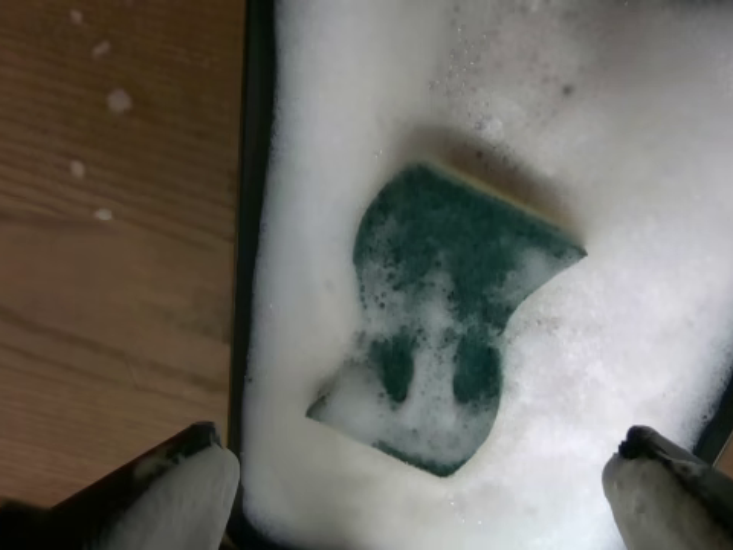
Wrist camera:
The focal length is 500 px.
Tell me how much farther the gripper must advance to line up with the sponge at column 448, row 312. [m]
0.102 meters
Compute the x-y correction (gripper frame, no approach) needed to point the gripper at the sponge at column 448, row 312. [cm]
1.2 centimeters to the right, 2.8 centimeters down
